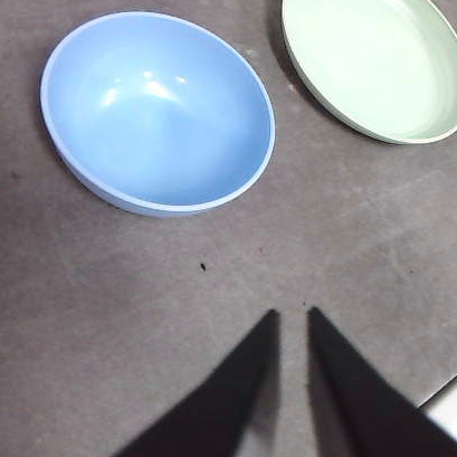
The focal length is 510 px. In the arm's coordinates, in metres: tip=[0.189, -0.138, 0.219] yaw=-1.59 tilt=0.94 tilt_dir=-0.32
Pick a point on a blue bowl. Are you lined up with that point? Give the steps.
Blue bowl: at (159, 120)
Going straight down, the gripper lands at: (162, 422)
Error right in the image: about -0.030 m
Error up in the image: about 0.188 m
Image right, in the arm's axes = (cos(yaw), sin(yaw)) = (cos(-1.59), sin(-1.59)) = (-0.019, -1.000)
Image up, in the arm's axes = (-sin(yaw), cos(yaw)) = (1.000, -0.019)
Move = error right * image right + error up * image up = -0.030 * (-0.019, -1.000) + 0.188 * (1.000, -0.019) = (0.189, 0.026) m
New position = tip + move = (0.189, -0.138) + (0.189, 0.026) = (0.378, -0.112) m
Length of the move = sqrt(0.189^2 + 0.026^2) = 0.191 m
Lined up (within 0.02 m)? 0.191 >= 0.02, so no
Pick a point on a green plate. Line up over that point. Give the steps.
Green plate: at (378, 53)
Going straight down, the gripper lands at: (162, 422)
Error right in the image: about 0.158 m
Error up in the image: about 0.326 m
Image right, in the arm's axes = (cos(yaw), sin(yaw)) = (cos(-1.59), sin(-1.59)) = (-0.019, -1.000)
Image up, in the arm's axes = (-sin(yaw), cos(yaw)) = (1.000, -0.019)
Move = error right * image right + error up * image up = 0.158 * (-0.019, -1.000) + 0.326 * (1.000, -0.019) = (0.323, -0.164) m
New position = tip + move = (0.189, -0.138) + (0.323, -0.164) = (0.512, -0.302) m
Length of the move = sqrt(0.323^2 + (-0.164)^2) = 0.362 m
Lined up already (within 0.02 m)? 0.362 >= 0.02, so no
